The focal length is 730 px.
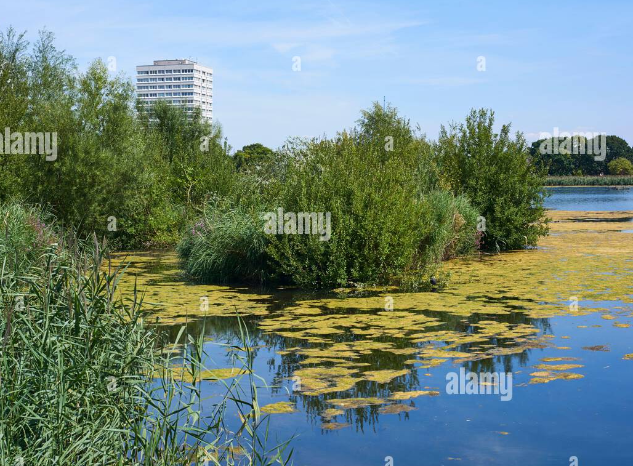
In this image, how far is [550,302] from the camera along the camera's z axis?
12.3 metres

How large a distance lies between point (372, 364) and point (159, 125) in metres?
31.5

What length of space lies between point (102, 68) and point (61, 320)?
2099cm

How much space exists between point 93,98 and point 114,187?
3.12 metres

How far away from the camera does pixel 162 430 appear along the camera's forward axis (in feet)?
15.3

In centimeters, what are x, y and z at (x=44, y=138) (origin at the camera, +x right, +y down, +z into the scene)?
(-820, -285, 2197)

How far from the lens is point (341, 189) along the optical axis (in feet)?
46.7

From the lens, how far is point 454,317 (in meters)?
11.1

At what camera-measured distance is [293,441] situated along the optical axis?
5934mm

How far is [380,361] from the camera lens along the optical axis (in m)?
8.52

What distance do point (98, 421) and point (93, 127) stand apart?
2033cm

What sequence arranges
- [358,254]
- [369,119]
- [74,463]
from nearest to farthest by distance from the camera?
[74,463], [358,254], [369,119]

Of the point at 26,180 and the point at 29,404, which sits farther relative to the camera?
the point at 26,180

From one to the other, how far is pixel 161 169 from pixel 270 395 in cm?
2097

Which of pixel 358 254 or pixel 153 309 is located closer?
pixel 153 309

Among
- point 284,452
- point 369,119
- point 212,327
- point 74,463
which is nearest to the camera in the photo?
point 74,463

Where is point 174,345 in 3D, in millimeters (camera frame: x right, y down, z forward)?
(-1018, 804, 5225)

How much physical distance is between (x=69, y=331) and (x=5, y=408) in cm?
106

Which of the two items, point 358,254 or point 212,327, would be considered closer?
point 212,327

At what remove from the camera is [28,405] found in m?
4.58

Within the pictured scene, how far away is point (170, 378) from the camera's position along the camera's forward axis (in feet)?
17.7

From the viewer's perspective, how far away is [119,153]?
78.3 ft

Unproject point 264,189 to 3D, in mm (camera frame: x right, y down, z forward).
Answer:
(-1210, -1000, 17070)
